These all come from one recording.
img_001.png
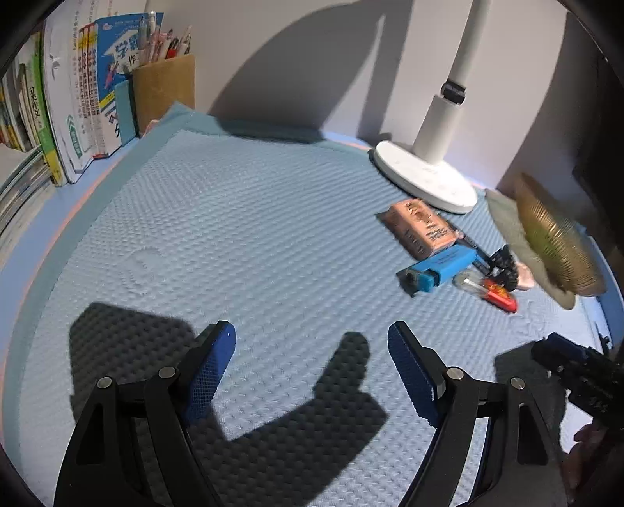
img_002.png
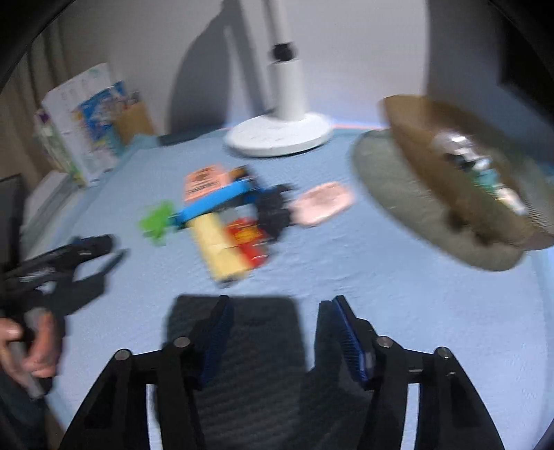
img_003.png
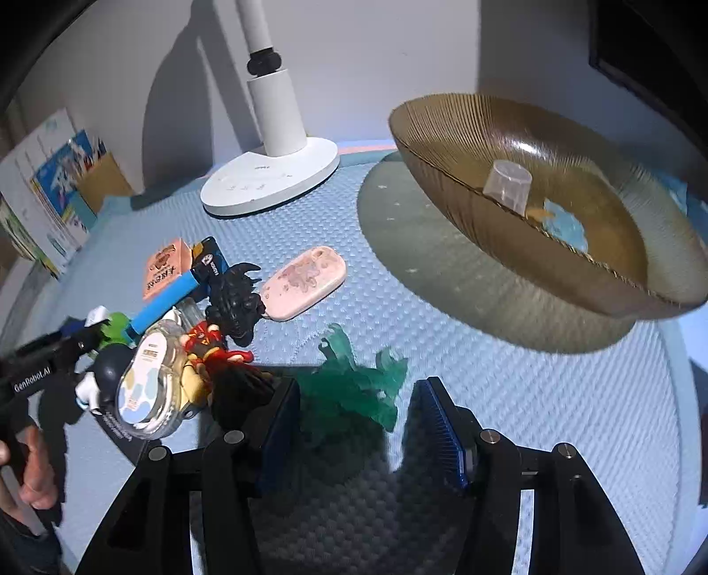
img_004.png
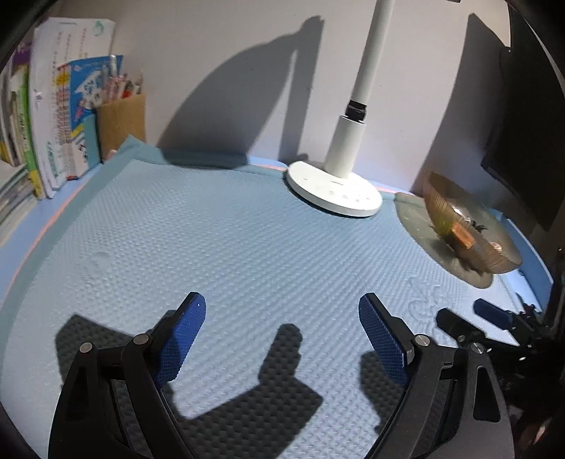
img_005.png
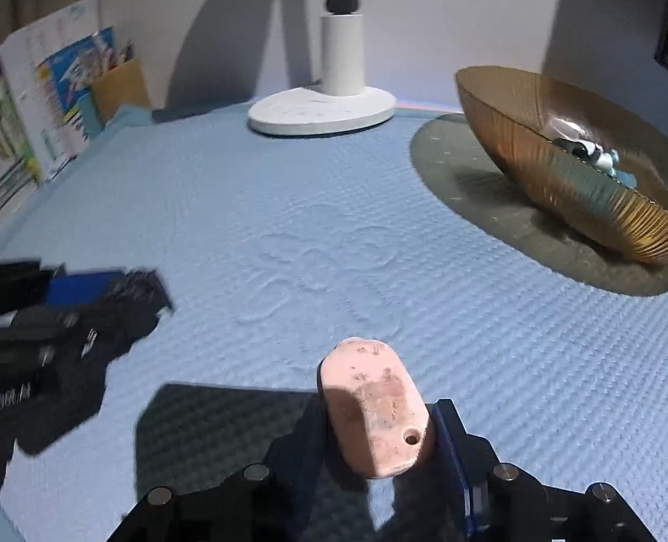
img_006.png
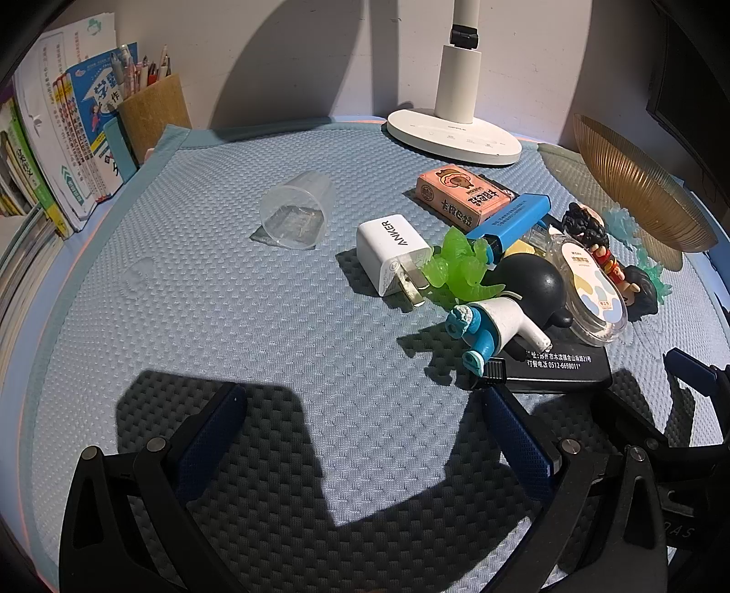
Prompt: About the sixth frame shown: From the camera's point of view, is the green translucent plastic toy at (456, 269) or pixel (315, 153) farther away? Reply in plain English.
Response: I'd go with pixel (315, 153).

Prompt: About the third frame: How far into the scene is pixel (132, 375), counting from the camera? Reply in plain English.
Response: I'd say 4.4 in.

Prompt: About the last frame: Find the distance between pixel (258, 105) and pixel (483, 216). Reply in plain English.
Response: I'd say 13.9 in.

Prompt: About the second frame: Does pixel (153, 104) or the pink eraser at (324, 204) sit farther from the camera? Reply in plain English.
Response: Pixel (153, 104), I'd say.

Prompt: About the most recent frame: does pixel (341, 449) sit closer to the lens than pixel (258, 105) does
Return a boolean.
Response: True

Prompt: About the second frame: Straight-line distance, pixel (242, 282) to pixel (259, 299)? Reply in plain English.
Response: Looks like 0.8 in.

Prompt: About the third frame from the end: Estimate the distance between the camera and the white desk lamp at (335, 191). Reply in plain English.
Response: 11.7 in from the camera.

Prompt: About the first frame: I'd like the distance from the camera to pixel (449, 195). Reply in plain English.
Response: Somewhere near 9.4 in.

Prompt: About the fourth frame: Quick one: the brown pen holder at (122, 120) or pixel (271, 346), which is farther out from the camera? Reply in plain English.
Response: Probably the brown pen holder at (122, 120).

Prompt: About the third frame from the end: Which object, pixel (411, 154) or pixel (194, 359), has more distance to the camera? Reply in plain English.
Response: My answer is pixel (411, 154).

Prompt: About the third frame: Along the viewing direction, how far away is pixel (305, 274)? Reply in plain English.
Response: That's 6.2 in.

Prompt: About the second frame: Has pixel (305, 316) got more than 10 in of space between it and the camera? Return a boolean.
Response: False

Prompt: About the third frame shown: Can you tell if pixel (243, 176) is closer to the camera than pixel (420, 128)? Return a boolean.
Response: False

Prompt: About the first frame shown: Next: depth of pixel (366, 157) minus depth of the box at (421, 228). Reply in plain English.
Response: 4.0 in more distance.

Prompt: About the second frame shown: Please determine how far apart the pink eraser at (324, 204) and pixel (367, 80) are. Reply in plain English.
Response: ~10.9 in

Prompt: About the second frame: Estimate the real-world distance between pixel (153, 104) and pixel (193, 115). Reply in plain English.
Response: Looks like 5.0 in.

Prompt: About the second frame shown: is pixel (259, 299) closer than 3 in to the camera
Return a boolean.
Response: False

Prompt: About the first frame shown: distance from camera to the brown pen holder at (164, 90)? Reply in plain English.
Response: Its depth is about 8.3 in.

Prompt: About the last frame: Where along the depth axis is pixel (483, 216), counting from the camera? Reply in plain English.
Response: The depth is 6.0 in.

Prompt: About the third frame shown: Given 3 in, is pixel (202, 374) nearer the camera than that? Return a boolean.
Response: False

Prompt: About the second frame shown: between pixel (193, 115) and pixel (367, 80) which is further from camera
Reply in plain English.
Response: Probably pixel (193, 115).

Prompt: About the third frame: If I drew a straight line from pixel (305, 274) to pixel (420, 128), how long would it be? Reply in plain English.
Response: ~6.2 in

